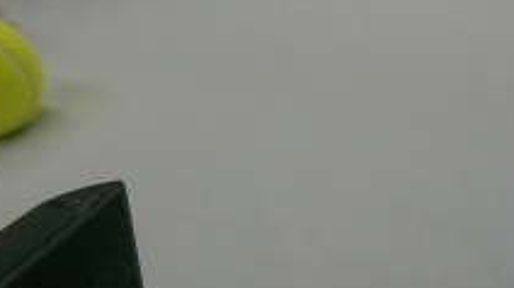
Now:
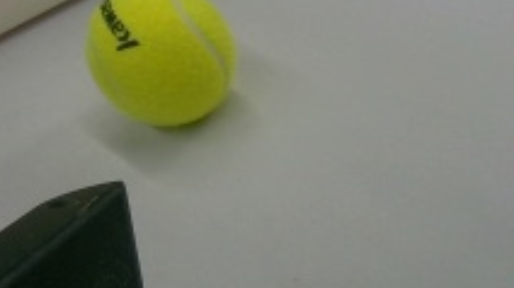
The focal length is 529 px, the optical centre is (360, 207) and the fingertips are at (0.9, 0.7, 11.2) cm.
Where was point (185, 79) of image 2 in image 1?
out of view
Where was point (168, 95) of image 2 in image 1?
out of view
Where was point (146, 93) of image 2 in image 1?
out of view
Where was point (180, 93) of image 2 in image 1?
out of view
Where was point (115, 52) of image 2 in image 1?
out of view
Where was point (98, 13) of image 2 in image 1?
out of view
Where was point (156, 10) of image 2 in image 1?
out of view
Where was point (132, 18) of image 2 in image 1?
out of view
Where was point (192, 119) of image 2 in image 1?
[7, 130]
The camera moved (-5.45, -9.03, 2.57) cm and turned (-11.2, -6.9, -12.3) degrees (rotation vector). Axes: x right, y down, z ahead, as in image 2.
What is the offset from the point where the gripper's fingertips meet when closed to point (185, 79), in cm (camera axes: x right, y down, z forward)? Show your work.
Match in image 1: out of view, so can't triangulate
Estimated depth ≈ 22.9 cm
Right of the camera = (x - centre x) × depth / focal length = (185 - 360) × 22.9 / 529 = -7.6 cm
Down from the camera = (y - centre y) × depth / focal length = (79 - 207) × 22.9 / 529 = -5.5 cm
Offset = (right, down, depth) - fingertips = (-7.6, -5.5, 22.9) - (0.9, 0.7, 11.2) = (-8.5, -6.2, 11.7) cm
Between the fingers? no
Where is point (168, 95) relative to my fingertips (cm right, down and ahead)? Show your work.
Match in image 1: out of view, so can't triangulate
Estimated depth ≈ 23.0 cm
Right of the camera = (x - centre x) × depth / focal length = (168 - 360) × 23.0 / 529 = -8.3 cm
Down from the camera = (y - centre y) × depth / focal length = (95 - 207) × 23.0 / 529 = -4.9 cm
Offset = (right, down, depth) - fingertips = (-8.3, -4.9, 23.0) - (0.9, 0.7, 11.2) = (-9.2, -5.6, 11.8) cm
Between the fingers? no
